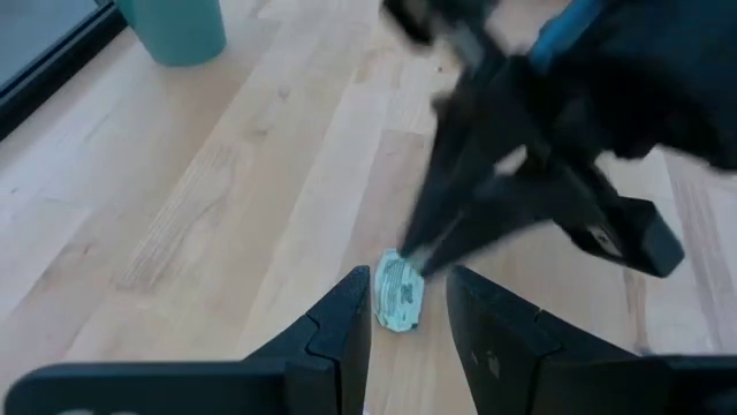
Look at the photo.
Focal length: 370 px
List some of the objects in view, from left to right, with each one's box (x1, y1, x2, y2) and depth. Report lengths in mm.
1. teal cup: [116, 0, 226, 67]; 322 mm
2. small white packet: [374, 249, 425, 332]; 224 mm

